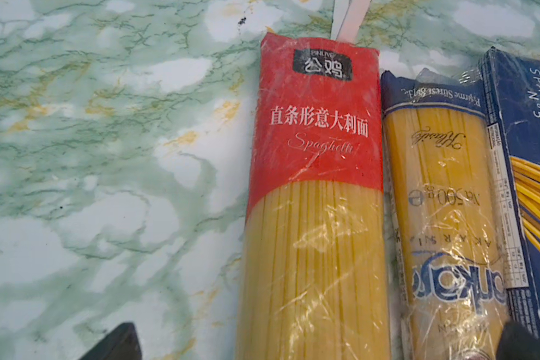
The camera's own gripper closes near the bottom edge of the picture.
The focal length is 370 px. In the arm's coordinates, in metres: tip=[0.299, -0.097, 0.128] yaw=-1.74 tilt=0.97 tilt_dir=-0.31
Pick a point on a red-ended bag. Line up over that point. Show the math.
Red-ended bag: pixel (314, 224)
Where the gripper would land: (274, 340)
Gap right in the image: about 0.019 m
Gap up in the image: about 0.051 m
Image right, in the arm's axes = (cos(yaw), sin(yaw)) = (cos(-1.74), sin(-1.74)) = (-0.168, -0.986)
Image up, in the arm's axes = (-sin(yaw), cos(yaw)) = (0.986, -0.168)
Move = gap right * image right + gap up * image up = 0.019 * (-0.168, -0.986) + 0.051 * (0.986, -0.168) = (0.047, -0.027) m
New position = tip + move = (0.299, -0.097) + (0.047, -0.027) = (0.346, -0.124) m
Length of the move = sqrt(0.047^2 + (-0.027)^2) = 0.054 m
Already lined up (within 0.02 m)? 0.054 >= 0.02, so no
